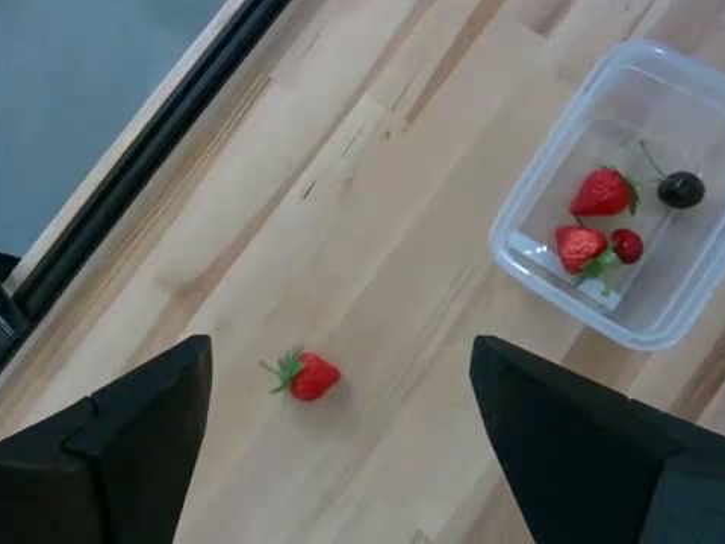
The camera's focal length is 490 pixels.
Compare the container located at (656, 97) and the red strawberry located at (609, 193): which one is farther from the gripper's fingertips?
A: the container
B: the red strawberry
A

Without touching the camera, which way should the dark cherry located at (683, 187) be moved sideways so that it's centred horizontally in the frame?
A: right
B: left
B

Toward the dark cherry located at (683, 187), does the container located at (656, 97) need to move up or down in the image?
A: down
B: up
A

